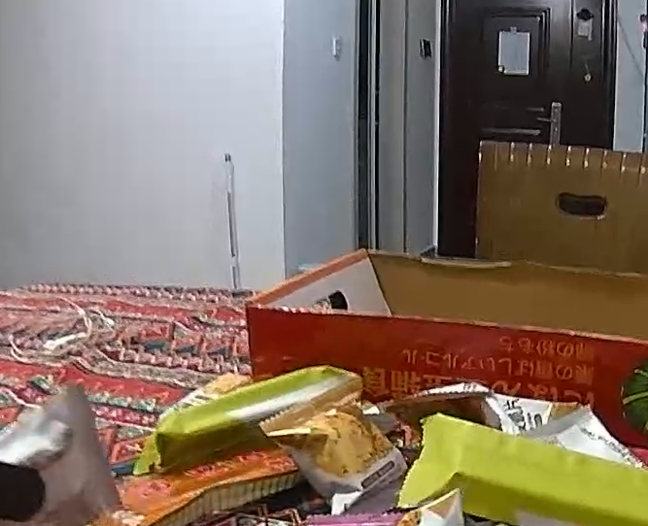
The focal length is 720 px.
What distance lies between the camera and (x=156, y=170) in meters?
3.24

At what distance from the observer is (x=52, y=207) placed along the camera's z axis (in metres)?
3.55

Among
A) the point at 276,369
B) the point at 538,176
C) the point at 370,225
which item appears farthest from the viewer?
the point at 370,225

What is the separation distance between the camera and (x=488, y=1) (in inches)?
181.39

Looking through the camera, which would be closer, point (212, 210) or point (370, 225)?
point (212, 210)

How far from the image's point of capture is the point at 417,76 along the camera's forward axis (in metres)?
4.52

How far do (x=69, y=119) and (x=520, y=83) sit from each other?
9.335 ft

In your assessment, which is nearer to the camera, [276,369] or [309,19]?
[276,369]

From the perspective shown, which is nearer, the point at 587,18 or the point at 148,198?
the point at 148,198

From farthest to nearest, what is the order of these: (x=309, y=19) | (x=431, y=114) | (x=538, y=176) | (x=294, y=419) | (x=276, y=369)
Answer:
(x=431, y=114)
(x=309, y=19)
(x=538, y=176)
(x=276, y=369)
(x=294, y=419)

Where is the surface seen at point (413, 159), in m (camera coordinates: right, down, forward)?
(0.552, -0.669, 4.585)

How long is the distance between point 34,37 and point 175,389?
346.1 centimetres

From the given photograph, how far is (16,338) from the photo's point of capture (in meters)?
0.72

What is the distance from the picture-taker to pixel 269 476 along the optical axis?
361 millimetres

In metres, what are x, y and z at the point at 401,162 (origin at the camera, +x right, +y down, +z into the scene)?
(0.459, -0.623, 4.406)

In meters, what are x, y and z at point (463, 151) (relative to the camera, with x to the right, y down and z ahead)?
(0.929, -0.779, 4.868)

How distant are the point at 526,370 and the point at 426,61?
178.57 inches

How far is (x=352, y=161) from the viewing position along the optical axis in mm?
3709

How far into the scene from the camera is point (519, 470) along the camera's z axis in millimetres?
296

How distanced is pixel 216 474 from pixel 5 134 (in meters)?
3.76

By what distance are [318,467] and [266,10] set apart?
282.9cm

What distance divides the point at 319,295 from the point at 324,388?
221 mm

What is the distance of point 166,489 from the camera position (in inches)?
13.69
